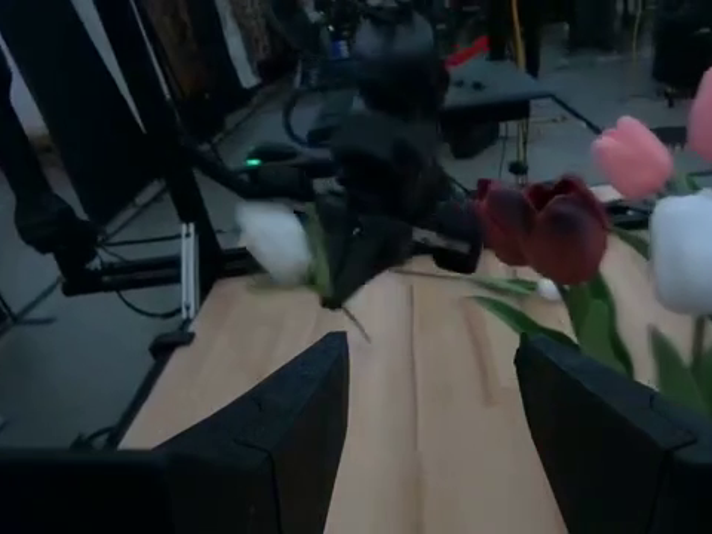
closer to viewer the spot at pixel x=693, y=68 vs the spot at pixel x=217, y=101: spot at pixel x=693, y=68
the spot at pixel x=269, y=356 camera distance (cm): 63.3
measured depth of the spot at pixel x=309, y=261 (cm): 36.9
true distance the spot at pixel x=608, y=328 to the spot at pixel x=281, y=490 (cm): 20.0
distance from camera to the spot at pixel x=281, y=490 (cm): 6.0
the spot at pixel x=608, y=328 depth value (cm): 21.5
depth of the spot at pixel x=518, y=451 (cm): 44.2
